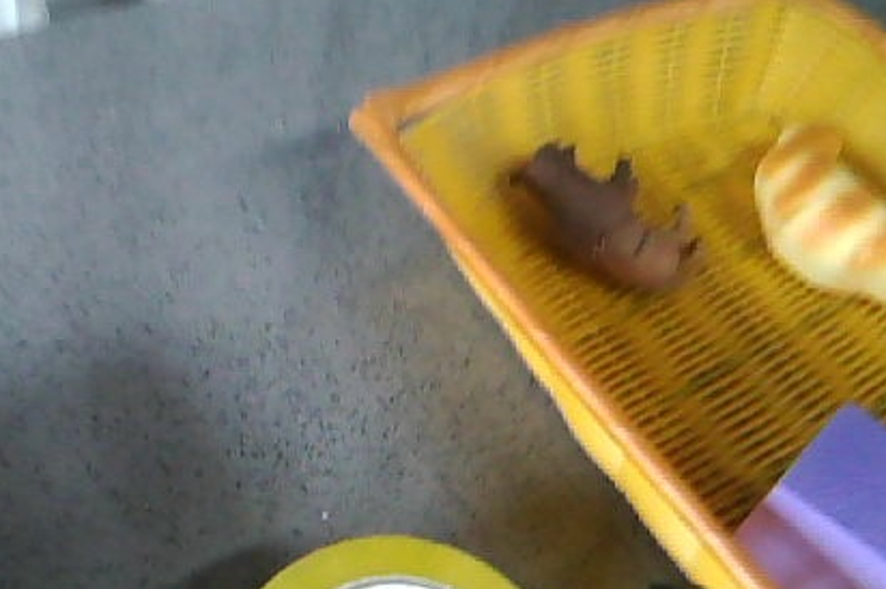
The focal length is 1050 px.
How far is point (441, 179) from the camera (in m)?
0.48
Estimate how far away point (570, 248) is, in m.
0.48
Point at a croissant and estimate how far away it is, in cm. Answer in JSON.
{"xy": [833, 226], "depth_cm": 49.1}
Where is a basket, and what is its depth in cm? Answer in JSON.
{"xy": [693, 390], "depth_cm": 45.4}
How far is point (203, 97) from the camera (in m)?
0.52
